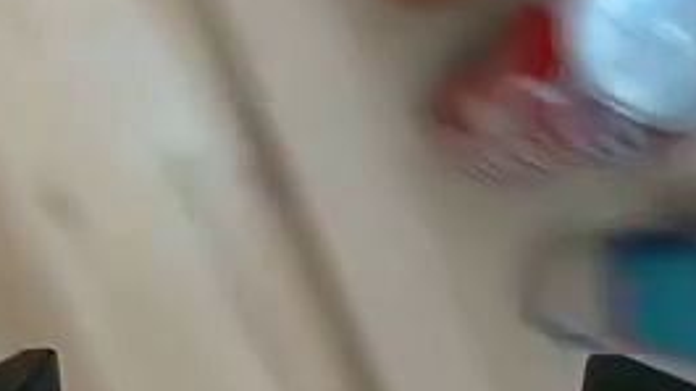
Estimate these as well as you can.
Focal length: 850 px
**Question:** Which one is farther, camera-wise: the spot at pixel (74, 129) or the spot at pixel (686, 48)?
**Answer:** Probably the spot at pixel (74, 129).

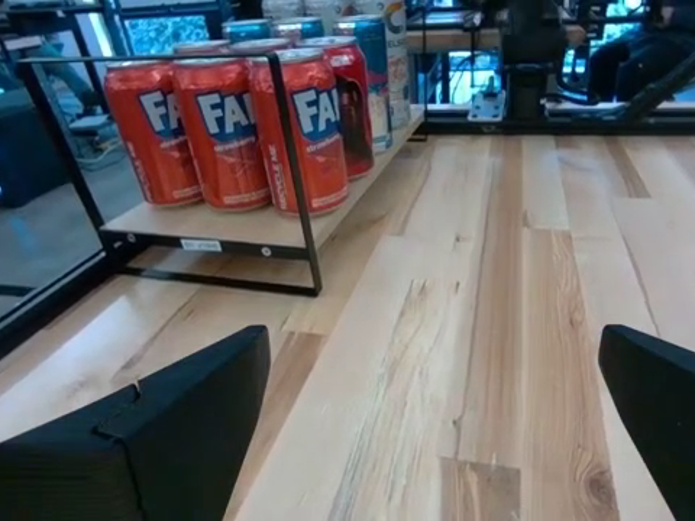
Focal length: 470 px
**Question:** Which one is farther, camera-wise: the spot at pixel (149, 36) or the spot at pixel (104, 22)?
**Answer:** Probably the spot at pixel (149, 36).

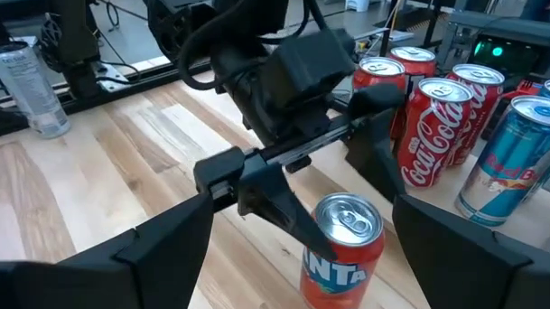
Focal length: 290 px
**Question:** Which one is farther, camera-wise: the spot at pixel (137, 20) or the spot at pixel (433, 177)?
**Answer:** Probably the spot at pixel (137, 20).

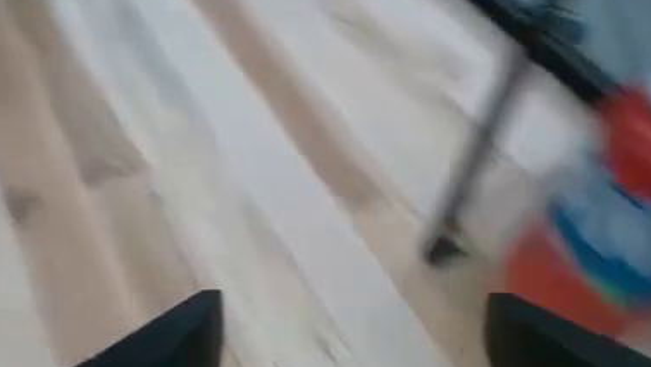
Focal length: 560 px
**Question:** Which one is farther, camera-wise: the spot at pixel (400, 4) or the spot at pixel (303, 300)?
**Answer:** Probably the spot at pixel (400, 4).

